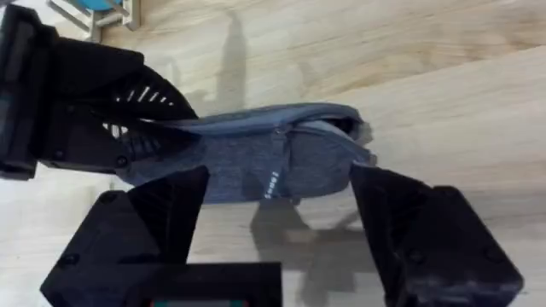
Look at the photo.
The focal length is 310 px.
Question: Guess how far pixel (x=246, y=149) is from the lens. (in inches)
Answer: Roughly 9.8 in

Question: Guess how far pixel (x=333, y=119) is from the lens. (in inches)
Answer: Roughly 9.2 in

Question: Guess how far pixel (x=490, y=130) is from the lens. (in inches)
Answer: Roughly 10.0 in

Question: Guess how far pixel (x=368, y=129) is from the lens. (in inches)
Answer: Roughly 11.3 in

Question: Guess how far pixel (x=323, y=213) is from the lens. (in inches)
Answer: Roughly 11.1 in

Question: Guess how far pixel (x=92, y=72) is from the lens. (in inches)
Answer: Roughly 8.3 in

